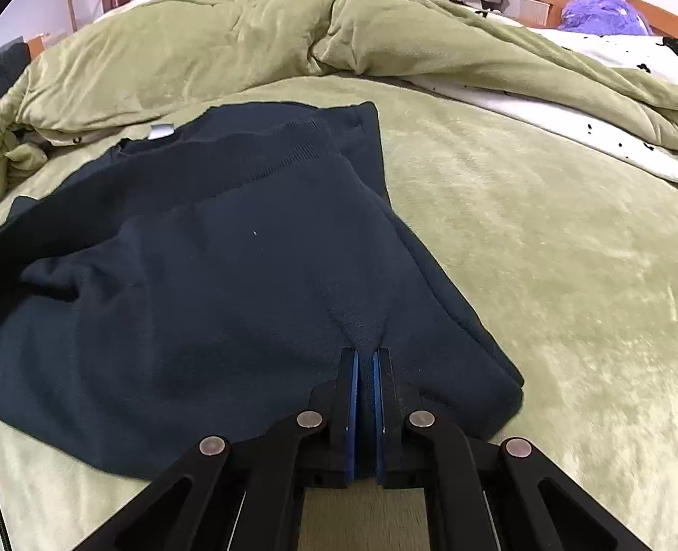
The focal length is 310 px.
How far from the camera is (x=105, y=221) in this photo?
20.6 centimetres

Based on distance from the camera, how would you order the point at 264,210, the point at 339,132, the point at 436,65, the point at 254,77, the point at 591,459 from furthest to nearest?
the point at 254,77
the point at 436,65
the point at 339,132
the point at 264,210
the point at 591,459

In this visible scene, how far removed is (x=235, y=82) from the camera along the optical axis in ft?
1.30

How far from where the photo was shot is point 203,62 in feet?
1.29

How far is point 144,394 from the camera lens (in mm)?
133

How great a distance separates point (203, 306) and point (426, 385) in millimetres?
117

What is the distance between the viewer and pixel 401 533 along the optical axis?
101 millimetres

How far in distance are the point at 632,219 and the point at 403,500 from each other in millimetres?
320

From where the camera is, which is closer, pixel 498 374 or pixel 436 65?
pixel 498 374

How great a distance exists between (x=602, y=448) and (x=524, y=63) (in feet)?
1.37

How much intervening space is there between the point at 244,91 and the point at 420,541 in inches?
20.61

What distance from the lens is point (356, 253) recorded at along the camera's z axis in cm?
16.2

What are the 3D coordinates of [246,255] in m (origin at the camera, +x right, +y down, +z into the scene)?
(-0.052, -0.011, 0.170)

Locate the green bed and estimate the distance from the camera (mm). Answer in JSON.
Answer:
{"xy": [587, 288], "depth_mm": 165}

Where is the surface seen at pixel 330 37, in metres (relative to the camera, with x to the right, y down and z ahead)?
(-0.022, -0.363, 0.377)

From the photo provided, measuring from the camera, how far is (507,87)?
0.997 feet

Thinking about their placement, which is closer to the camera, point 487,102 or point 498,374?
point 498,374

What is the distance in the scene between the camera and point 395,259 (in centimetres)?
15.8
